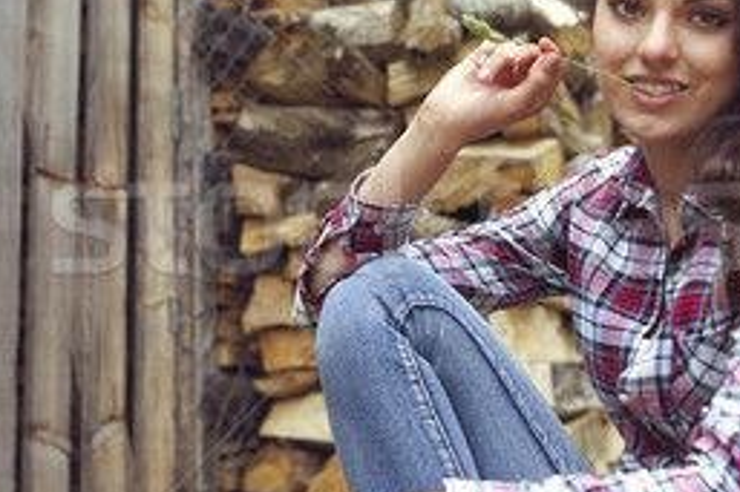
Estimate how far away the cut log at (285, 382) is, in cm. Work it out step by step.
Edges: (254, 389), (318, 376)
Real size: about 18.4 cm
Size in pixels = sqrt((318 - 254)^2 + (389 - 376)^2) = 65 px
Focal length: about 1180 px
Distance = focal length * real size / size in pixels = 1180 * 18.4 / 65 = 334.0 cm
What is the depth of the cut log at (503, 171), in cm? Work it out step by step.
Edges: (431, 191), (564, 166)
Real size: about 37.0 cm
Size in pixels = sqrt((564 - 431)^2 + (191 - 166)^2) = 135 px
Distance = focal length * real size / size in pixels = 1180 * 37.0 / 135 = 323.4 cm
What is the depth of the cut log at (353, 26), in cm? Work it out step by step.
Edges: (300, 24), (404, 10)
Real size: about 30.7 cm
Size in pixels = sqrt((404 - 300)^2 + (24 - 10)^2) = 105 px
Distance = focal length * real size / size in pixels = 1180 * 30.7 / 105 = 345.0 cm
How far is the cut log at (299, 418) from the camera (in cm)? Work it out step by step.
Edges: (258, 429), (331, 429)
Real size: about 20.3 cm
Size in pixels = 331 - 258 = 73 px
Distance = focal length * real size / size in pixels = 1180 * 20.3 / 73 = 328.1 cm
